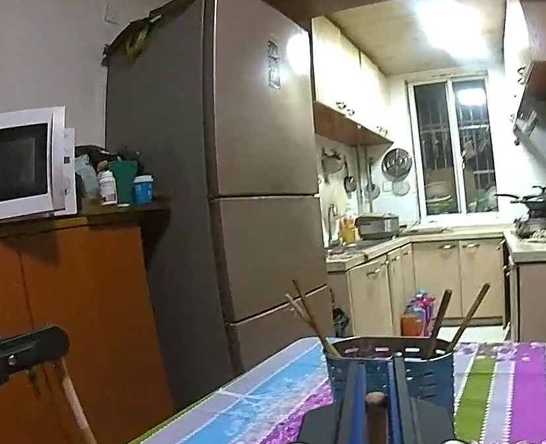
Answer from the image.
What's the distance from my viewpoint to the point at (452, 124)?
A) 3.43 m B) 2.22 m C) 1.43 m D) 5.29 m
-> A
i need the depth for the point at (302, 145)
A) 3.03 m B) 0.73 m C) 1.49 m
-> C
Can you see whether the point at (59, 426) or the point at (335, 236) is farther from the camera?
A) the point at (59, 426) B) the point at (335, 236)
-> B
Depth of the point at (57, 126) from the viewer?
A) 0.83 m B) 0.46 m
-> A
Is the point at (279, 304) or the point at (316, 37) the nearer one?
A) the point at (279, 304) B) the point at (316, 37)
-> A
